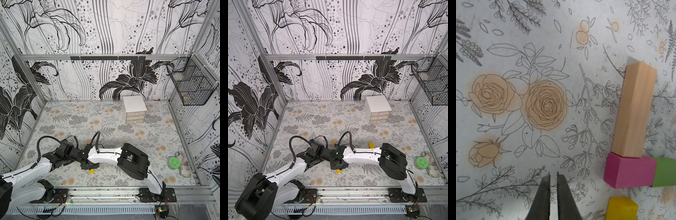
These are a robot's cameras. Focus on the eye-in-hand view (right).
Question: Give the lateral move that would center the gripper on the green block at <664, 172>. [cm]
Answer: 13.7 to the right

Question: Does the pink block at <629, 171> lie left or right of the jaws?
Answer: right

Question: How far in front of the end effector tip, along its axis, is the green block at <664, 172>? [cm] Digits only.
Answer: 3.8

